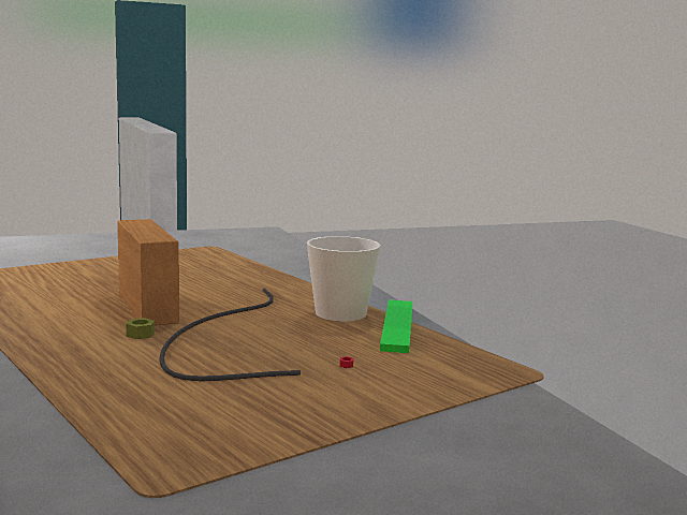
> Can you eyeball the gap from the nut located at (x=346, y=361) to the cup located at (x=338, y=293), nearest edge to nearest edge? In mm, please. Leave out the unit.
130
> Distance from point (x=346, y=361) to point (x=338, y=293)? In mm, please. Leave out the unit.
144
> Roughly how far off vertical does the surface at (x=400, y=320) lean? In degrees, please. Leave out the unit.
90
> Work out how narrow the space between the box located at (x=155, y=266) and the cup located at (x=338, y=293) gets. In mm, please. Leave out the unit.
142
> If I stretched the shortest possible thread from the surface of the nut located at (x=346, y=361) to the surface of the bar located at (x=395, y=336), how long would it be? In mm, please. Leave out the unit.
49
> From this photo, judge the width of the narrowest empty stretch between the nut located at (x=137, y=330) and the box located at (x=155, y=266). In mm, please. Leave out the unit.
12
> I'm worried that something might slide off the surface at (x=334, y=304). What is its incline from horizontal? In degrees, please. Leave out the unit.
81
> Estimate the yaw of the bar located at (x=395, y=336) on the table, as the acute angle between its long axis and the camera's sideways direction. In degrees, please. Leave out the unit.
84
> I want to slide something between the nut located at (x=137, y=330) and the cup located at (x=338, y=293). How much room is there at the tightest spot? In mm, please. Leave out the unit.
181
